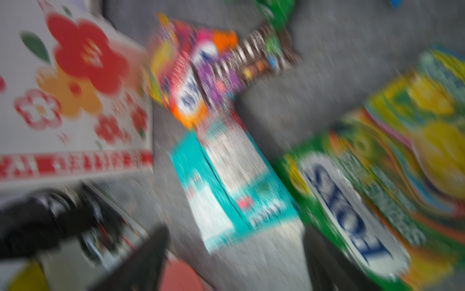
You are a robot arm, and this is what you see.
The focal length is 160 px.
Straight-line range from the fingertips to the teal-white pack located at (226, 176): 7 cm.
